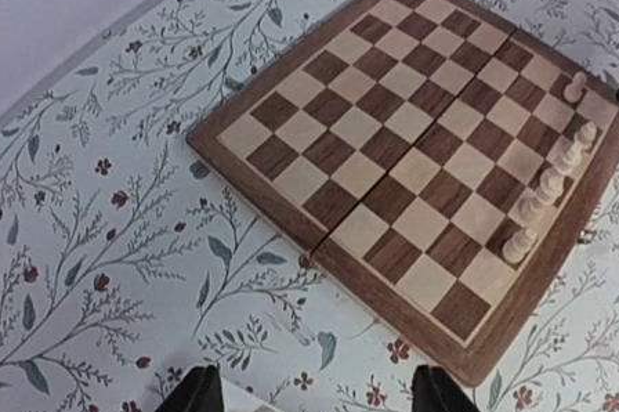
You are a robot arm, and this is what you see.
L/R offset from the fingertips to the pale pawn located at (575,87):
Right: 22.2cm
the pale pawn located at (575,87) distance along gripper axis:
28.7cm
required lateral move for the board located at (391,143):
Right
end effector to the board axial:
26.2cm
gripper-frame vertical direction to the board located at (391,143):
Down
